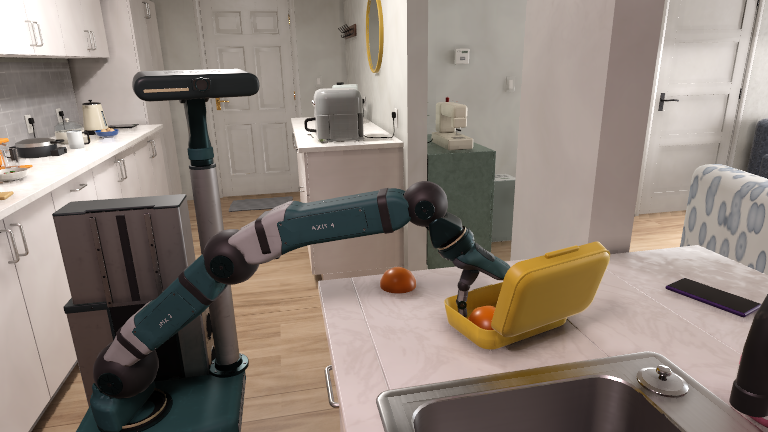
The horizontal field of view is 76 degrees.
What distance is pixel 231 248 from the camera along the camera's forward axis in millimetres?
831

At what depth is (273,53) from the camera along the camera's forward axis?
16.455 ft

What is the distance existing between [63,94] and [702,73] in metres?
5.174

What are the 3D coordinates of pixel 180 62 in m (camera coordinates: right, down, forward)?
(-2.012, -1.518, 4.847)

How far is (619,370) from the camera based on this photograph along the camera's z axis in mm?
765

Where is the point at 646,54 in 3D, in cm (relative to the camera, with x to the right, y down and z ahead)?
(58.2, -35.8, 108.8)

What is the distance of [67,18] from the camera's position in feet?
10.281

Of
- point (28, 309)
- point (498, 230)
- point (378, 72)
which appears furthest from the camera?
point (498, 230)

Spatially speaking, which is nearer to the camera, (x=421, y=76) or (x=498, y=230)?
(x=421, y=76)

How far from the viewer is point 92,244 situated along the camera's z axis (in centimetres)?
99.3

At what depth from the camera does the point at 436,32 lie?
360.3cm

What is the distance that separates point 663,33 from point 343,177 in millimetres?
2980

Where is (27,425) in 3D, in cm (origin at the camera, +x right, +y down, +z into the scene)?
(-131.7, 77.4, 181.1)

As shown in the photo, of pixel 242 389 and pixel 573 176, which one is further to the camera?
pixel 573 176

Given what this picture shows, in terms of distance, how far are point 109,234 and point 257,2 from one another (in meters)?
4.464

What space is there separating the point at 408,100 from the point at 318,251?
3.517 ft

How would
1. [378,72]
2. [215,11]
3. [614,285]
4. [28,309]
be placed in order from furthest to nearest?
[215,11] → [378,72] → [28,309] → [614,285]

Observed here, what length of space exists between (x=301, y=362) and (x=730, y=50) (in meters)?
4.354

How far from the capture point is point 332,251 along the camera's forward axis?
308.4cm

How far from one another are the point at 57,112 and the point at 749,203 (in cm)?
428.6

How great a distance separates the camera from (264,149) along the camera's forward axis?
17.339 feet

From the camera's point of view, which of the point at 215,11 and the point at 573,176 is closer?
the point at 573,176

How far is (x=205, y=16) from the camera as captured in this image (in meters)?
4.788
